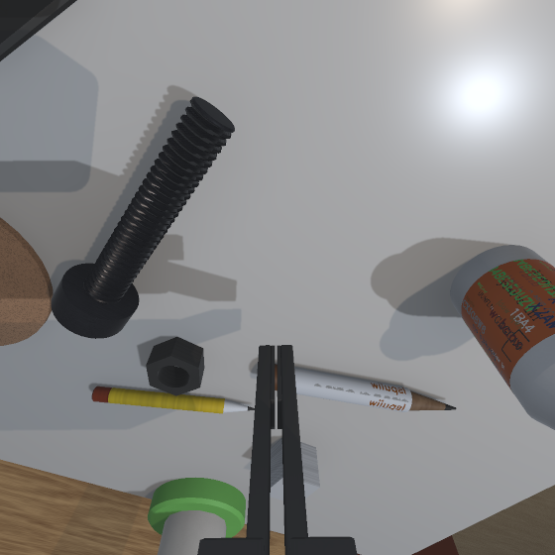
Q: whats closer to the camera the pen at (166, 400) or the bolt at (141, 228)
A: The bolt.
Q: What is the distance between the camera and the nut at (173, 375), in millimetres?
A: 234 millimetres or so.
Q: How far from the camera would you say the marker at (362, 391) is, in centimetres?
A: 23.5 centimetres or so.
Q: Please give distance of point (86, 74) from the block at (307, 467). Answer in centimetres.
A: Estimated: 28.4 centimetres.
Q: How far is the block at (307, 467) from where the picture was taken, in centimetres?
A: The block at (307, 467) sits about 27.5 centimetres away.
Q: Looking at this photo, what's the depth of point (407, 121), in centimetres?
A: It's about 15.6 centimetres away.
